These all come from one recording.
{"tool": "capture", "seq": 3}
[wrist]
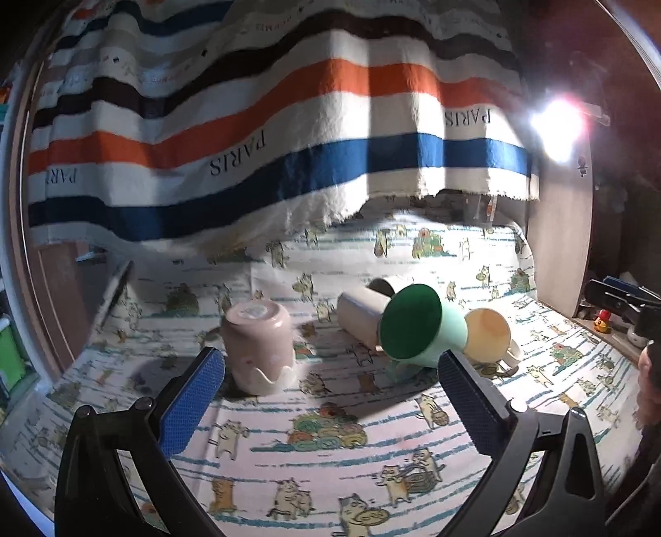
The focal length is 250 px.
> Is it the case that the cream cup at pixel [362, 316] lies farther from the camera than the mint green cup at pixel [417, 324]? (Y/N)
Y
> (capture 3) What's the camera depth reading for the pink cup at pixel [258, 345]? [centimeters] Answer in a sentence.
The depth is 24.5 cm.
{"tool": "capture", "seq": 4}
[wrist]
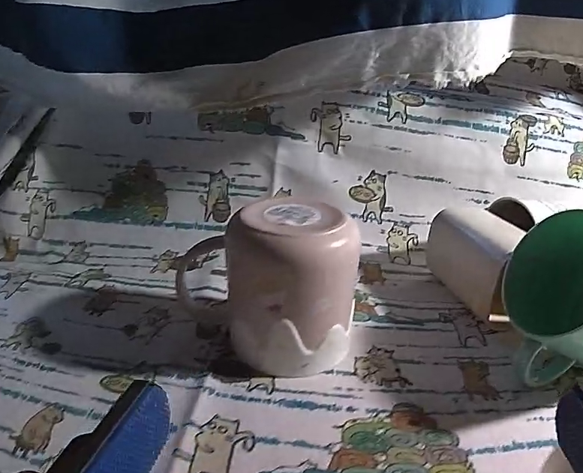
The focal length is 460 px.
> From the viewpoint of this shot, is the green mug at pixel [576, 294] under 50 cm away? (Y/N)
Y
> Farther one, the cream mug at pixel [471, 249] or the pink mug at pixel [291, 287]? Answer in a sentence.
The farther one is the cream mug.
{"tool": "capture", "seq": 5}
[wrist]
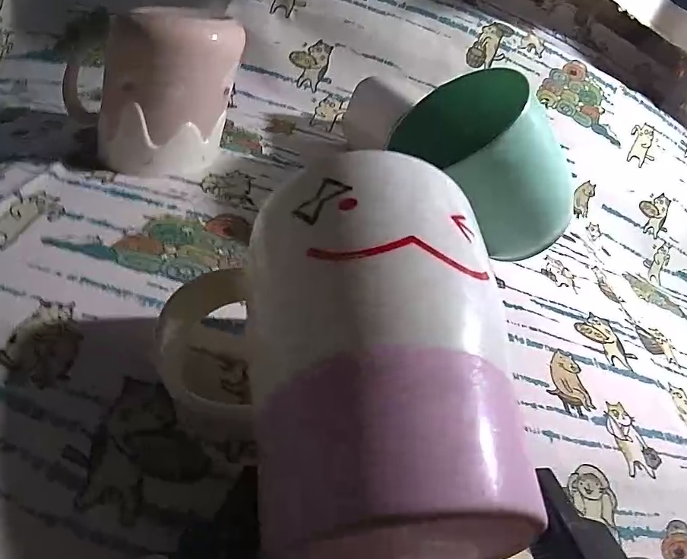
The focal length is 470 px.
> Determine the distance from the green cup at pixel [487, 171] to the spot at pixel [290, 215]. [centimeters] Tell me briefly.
Looks like 12.1 cm.
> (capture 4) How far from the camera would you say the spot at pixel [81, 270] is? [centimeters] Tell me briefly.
About 40.2 cm from the camera.
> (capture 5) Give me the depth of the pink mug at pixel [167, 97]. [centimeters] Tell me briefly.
Estimated at 22.8 cm.
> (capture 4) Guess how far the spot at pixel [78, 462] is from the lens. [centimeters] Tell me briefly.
Around 7.5 cm.
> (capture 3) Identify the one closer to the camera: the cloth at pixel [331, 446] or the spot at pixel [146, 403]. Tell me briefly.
The spot at pixel [146, 403], it seems.
